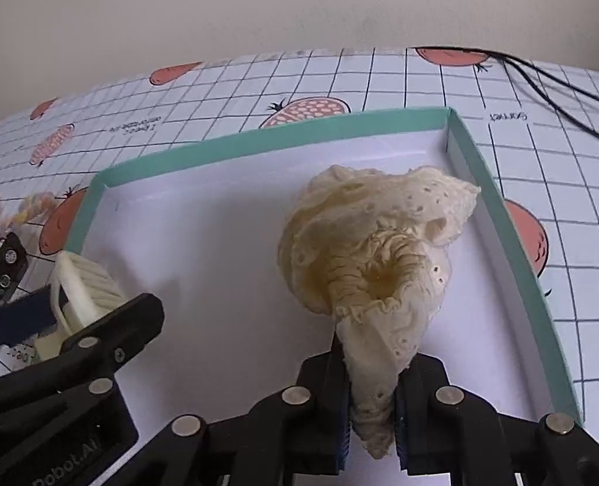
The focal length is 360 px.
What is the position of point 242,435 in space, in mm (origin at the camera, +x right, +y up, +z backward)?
(-13, -40, -68)

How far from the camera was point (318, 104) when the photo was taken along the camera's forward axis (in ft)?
0.83

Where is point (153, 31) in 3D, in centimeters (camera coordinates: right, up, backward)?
(-19.8, 26.0, -37.2)

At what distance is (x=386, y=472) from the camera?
11.2 centimetres

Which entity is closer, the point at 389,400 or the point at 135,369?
the point at 389,400

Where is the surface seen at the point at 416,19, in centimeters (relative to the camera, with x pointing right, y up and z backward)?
(11.0, 23.0, -30.1)

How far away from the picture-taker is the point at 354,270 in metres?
0.11

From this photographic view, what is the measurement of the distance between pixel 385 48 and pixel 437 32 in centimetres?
7.4

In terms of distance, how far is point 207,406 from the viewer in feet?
0.47

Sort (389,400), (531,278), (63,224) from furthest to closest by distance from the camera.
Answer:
(63,224) → (531,278) → (389,400)

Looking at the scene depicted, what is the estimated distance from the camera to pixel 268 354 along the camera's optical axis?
151 millimetres

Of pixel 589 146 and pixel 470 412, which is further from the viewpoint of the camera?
pixel 589 146

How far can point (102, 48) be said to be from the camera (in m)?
0.40

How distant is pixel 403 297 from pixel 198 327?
0.11 m

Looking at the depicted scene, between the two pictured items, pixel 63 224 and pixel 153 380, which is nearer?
pixel 153 380

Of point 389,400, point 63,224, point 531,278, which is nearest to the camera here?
point 389,400

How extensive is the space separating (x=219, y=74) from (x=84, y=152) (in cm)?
15.6

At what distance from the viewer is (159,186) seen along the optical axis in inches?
8.75

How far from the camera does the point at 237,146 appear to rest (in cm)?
20.4

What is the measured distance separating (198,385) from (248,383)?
24 mm

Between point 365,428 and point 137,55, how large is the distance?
1.625ft

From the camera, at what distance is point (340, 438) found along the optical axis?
0.231ft

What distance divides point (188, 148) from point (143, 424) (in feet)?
0.50
